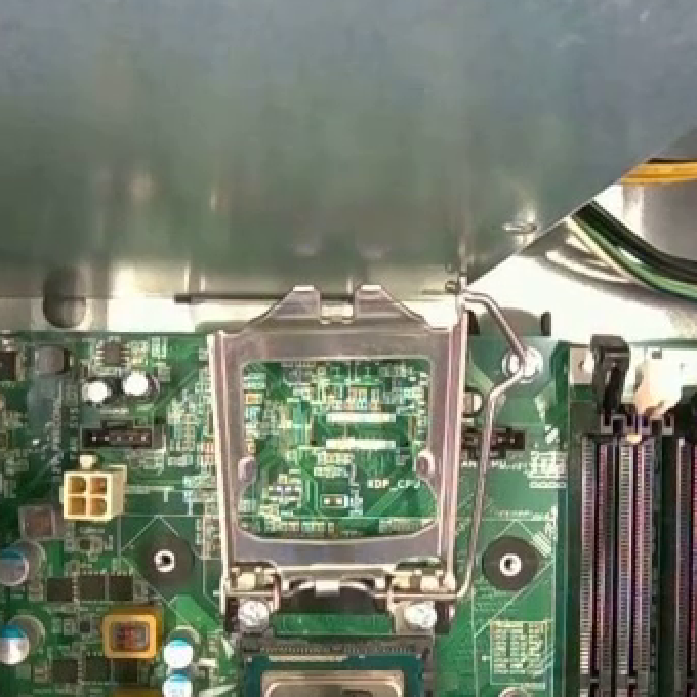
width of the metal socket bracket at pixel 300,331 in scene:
5 cm
